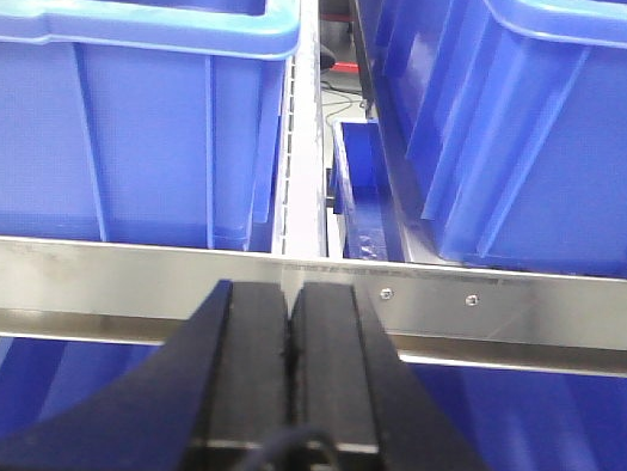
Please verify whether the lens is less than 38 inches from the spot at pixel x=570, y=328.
Yes
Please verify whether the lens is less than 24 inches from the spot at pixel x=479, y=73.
Yes
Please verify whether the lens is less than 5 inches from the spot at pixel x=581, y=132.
No
